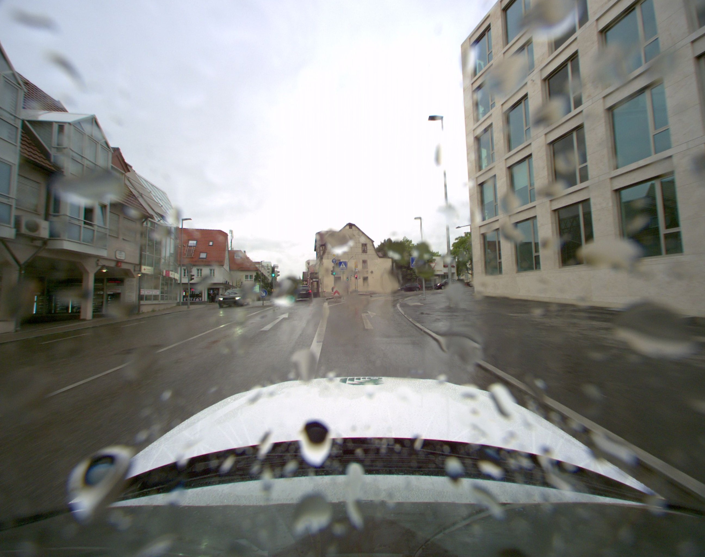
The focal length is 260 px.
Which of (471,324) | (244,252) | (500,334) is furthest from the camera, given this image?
(244,252)

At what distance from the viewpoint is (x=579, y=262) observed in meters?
13.3

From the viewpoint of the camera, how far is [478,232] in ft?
65.1

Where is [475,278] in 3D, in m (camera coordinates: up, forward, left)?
(-0.08, 20.17, -8.98)

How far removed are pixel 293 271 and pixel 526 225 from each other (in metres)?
15.5

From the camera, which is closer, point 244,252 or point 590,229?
point 590,229

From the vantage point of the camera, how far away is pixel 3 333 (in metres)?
9.48

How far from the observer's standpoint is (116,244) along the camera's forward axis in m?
14.7

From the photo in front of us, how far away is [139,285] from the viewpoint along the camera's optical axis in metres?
16.4

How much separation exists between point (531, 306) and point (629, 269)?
12.8 feet

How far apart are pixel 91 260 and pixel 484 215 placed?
2410 centimetres

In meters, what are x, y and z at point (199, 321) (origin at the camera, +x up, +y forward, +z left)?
(-1.87, 11.17, 6.70)

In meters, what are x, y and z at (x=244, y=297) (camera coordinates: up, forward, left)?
(-1.38, 17.86, 7.67)

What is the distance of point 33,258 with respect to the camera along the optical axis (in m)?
10.5

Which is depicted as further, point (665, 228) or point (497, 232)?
point (497, 232)

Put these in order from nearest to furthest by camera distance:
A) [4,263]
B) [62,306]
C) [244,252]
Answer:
[4,263]
[62,306]
[244,252]

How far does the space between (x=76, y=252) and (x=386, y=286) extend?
41414 millimetres

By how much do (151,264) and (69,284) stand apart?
7.18m

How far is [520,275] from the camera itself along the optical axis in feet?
53.4

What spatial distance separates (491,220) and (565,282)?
660 centimetres

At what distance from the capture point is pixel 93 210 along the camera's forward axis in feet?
41.4

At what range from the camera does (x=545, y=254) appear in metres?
14.7

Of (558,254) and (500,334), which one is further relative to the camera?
(558,254)
